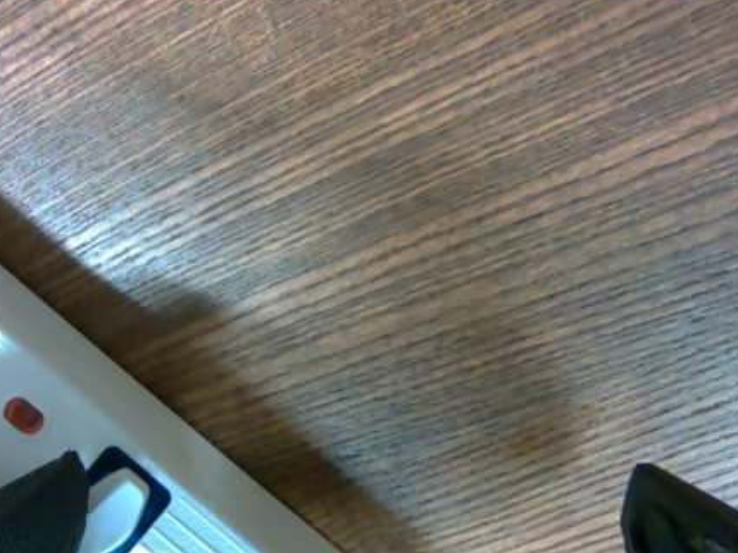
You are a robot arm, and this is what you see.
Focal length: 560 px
* **measured distance the spot at (502, 509) to the spot at (602, 149) (cm):** 7.2
* **camera depth of the spot at (654, 6) (cm):** 9.8
* **the spot at (150, 166) camera range (cm):** 11.2
